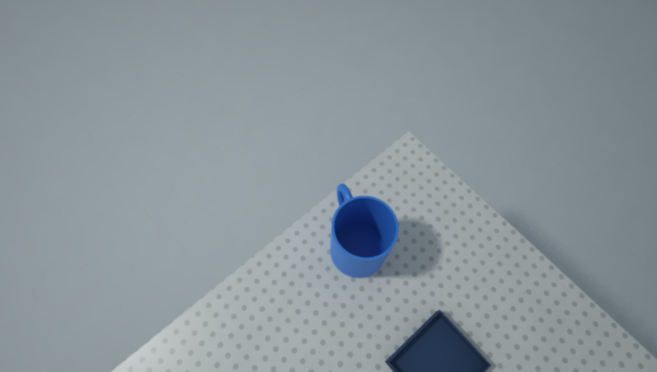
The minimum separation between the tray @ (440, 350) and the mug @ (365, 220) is 88 mm.
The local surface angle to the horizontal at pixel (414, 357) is 0 degrees.
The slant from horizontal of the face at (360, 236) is 0 degrees.
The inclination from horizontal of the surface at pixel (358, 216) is 90 degrees.
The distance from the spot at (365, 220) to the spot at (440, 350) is 189 mm.
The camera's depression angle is 67 degrees.
